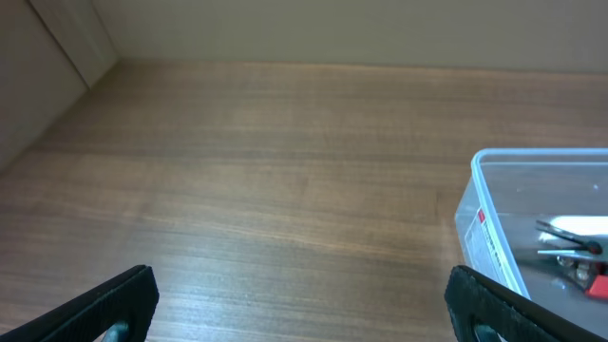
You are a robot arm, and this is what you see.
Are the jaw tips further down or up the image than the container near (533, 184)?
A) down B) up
A)
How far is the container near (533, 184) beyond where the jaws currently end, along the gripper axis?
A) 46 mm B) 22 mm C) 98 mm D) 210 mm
D)
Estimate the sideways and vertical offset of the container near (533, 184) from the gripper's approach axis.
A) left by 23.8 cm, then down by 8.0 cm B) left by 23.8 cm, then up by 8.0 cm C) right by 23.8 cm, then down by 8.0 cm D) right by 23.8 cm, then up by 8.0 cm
C)
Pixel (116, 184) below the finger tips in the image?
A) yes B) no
B)
